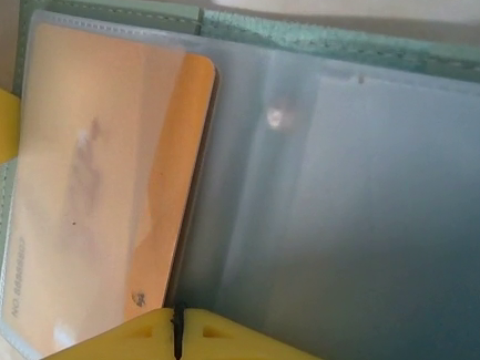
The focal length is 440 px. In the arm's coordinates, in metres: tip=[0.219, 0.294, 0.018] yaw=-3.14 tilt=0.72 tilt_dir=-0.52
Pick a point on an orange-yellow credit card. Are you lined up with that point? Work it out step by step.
Orange-yellow credit card: pixel (101, 185)
Spot straight below the gripper: (201, 318)
Offset right in the image ≈ -0.022 m
Offset up in the image ≈ 0.030 m
Image right, in the arm's axes = (cos(yaw), sin(yaw)) = (cos(-3.14), sin(-3.14)) = (-1.000, -0.002)
Image up, in the arm's axes = (-sin(yaw), cos(yaw)) = (0.002, -1.000)
Move = offset right × image right + offset up × image up = -0.022 × (-1.000, -0.002) + 0.030 × (0.002, -1.000) = (0.022, -0.030) m
Target = tip + move = (0.219, 0.294) + (0.022, -0.030) = (0.241, 0.264) m
Length of the move = √(0.022² + (-0.030)²) = 0.037 m
Lined up (within 0.02 m)? 0.037 ≥ 0.02, so no
